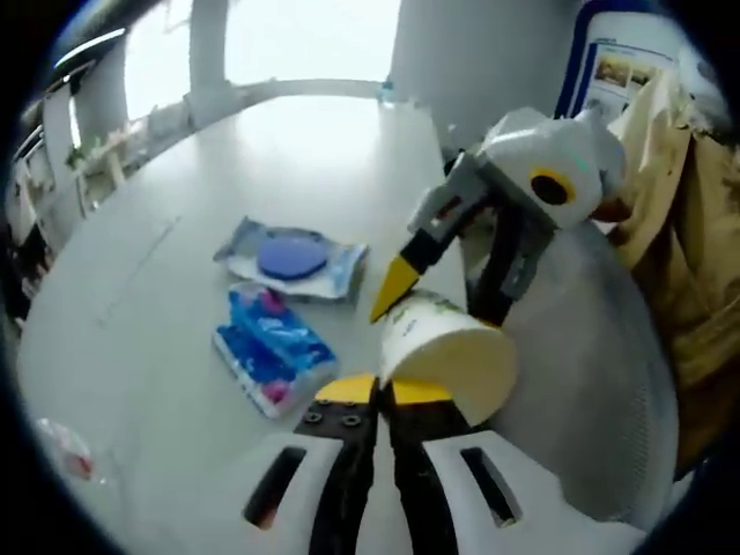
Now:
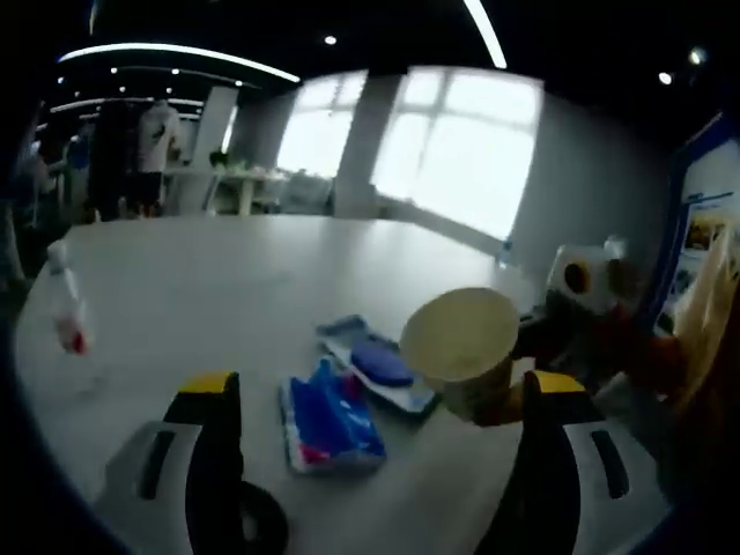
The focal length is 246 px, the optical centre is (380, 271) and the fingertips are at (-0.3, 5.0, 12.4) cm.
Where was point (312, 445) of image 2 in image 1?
[271, 384]
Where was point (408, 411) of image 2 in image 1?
[334, 296]
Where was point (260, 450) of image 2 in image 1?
[234, 416]
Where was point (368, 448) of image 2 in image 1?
[317, 356]
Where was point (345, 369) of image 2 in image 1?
[256, 287]
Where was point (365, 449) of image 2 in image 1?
[316, 359]
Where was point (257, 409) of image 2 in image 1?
[210, 379]
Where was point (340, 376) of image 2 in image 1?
[256, 297]
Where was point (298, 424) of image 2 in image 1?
[248, 371]
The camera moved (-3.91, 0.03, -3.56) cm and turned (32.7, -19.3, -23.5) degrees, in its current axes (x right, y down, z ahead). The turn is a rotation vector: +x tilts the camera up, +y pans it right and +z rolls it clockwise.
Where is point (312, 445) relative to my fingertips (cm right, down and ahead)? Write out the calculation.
Same point in image 1: (271, 384)
Lens distortion: too large to triangulate
Estimated depth: about 19.8 cm
Right of the camera: about -6.9 cm
Down from the camera: about 17.9 cm
From the fingertips = (right, down, depth) - fingertips = (-6.9, 17.9, 19.8) - (-0.3, 5.0, 12.4) = (-6.6, 12.9, 7.4) cm
Between the fingers? no
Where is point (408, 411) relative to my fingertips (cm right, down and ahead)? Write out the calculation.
Same point in image 1: (334, 296)
Lens distortion: too large to triangulate
Estimated depth: about 26.3 cm
Right of the camera: about 3.5 cm
Down from the camera: about 17.0 cm
From the fingertips = (right, down, depth) - fingertips = (3.5, 17.0, 26.3) - (-0.3, 5.0, 12.4) = (3.8, 12.0, 13.9) cm
Between the fingers? no
